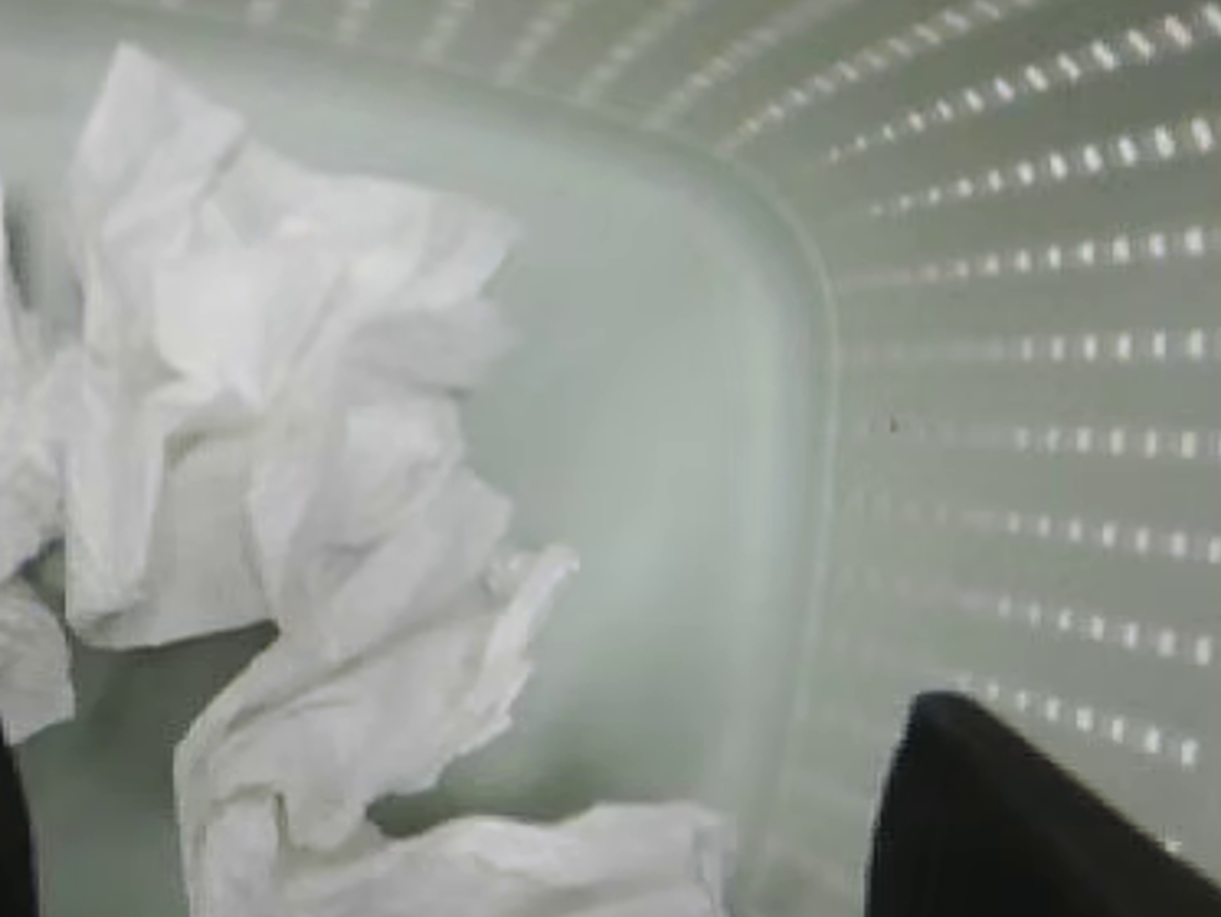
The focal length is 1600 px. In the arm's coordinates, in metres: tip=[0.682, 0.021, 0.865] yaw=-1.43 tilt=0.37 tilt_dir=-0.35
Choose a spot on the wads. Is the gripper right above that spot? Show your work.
Wads: at (309, 564)
Where the gripper would land: (341, 648)
Error right in the image ≈ -0.004 m
Error up in the image ≈ 0.011 m
Image right, in the arm's axes = (cos(yaw), sin(yaw)) = (cos(-1.43), sin(-1.43)) = (0.140, -0.990)
Image up, in the arm's axes = (-sin(yaw), cos(yaw)) = (0.990, 0.140)
Move = error right * image right + error up * image up = -0.004 * (0.140, -0.990) + 0.011 * (0.990, 0.140) = (0.010, 0.005) m
New position = tip + move = (0.682, 0.021) + (0.010, 0.005) = (0.692, 0.026) m
Length of the move = sqrt(0.010^2 + 0.005^2) = 0.011 m
Lined up (within 0.02 m)? 0.011 < 0.02, so yes
